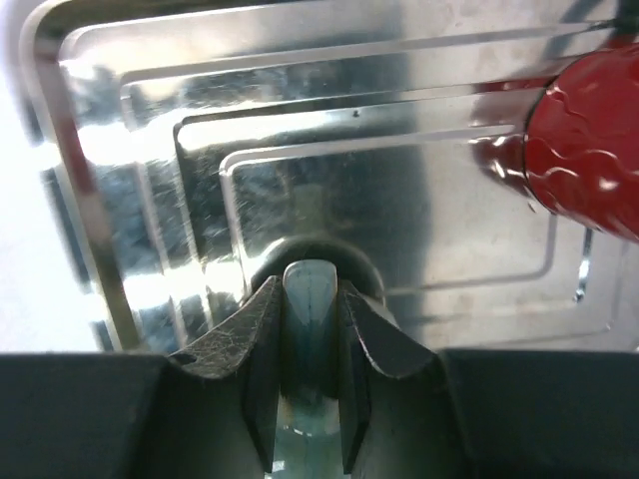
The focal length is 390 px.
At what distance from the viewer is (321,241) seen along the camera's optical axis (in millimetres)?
216

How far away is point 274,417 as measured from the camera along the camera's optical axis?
0.376 ft

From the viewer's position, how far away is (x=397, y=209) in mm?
211

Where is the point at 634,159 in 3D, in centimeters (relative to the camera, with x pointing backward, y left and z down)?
(-13.8, -11.3, -2.8)

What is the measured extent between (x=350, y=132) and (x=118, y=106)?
0.375ft

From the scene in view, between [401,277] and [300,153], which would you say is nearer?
[300,153]

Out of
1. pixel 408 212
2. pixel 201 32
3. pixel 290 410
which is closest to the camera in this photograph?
pixel 290 410

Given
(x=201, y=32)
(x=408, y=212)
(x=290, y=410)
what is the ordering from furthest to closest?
(x=408, y=212) > (x=201, y=32) > (x=290, y=410)

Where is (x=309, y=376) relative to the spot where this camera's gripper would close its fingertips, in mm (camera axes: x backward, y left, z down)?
(21, 0, 26)

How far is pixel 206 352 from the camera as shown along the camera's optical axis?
7.8 centimetres

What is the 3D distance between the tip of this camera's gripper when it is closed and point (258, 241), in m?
0.074

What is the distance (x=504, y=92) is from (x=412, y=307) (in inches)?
4.91

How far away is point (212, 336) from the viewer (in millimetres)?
89

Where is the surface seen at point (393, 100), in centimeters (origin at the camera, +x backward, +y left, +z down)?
(-19.2, -3.7, -6.8)

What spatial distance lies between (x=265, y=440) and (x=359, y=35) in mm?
171

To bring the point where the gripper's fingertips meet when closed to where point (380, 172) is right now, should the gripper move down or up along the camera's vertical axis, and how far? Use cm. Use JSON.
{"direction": "up", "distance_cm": 5.3}

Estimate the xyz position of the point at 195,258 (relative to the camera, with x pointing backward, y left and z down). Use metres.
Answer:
(-0.217, 0.067, 0.011)

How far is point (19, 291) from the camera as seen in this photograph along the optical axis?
22.1cm

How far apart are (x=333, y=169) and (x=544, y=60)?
114 mm

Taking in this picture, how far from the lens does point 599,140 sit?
153 mm

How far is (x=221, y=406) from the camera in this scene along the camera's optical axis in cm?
5.0

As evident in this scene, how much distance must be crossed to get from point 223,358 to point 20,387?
0.147ft

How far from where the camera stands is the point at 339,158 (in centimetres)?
20.1

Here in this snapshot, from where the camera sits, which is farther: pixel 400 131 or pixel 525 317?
pixel 525 317

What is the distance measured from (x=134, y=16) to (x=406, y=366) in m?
0.190

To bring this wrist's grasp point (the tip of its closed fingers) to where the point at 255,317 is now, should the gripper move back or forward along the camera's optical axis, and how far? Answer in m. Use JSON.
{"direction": "back", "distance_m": 0.047}

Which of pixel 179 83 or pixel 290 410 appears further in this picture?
pixel 179 83
